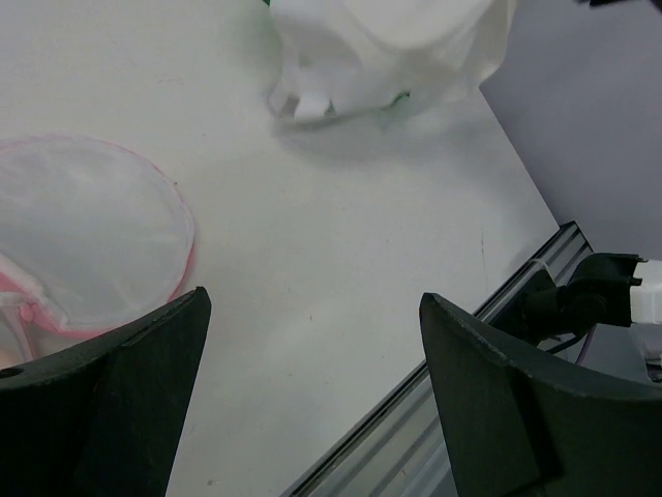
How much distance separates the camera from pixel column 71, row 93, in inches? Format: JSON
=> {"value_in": 13.6}
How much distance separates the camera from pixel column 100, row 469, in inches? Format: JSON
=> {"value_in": 3.2}
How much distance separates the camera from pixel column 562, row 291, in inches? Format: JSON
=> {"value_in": 20.2}
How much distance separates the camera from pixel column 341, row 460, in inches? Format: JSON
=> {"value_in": 14.4}
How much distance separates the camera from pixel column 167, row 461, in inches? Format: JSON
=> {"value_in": 4.5}
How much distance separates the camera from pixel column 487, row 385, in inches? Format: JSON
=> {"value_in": 3.4}
